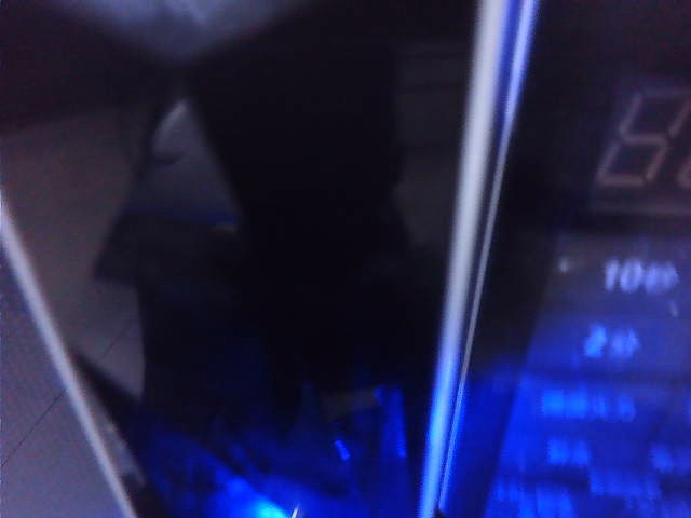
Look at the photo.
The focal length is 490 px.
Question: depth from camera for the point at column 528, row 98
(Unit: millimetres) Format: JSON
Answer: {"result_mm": 74}

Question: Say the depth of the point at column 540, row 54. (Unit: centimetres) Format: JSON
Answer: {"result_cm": 7.1}

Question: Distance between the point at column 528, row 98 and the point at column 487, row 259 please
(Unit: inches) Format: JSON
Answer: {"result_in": 1.0}

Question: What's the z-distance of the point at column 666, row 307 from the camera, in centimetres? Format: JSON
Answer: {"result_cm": 8.3}

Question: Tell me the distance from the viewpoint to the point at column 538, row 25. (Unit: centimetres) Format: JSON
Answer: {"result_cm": 6.9}

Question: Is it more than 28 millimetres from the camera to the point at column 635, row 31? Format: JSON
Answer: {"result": true}

